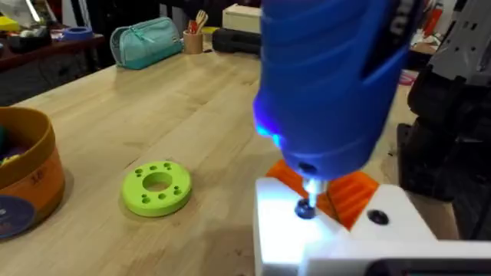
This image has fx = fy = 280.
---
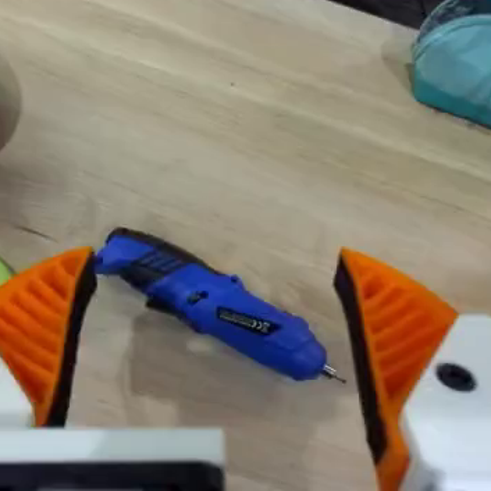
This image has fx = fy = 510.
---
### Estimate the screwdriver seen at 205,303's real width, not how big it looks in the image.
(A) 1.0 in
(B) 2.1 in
(B) 2.1 in

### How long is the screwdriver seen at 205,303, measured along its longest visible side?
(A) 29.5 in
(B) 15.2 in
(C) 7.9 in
(C) 7.9 in

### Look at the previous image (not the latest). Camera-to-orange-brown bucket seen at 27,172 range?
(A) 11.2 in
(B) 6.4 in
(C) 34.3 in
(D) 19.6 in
(A) 11.2 in

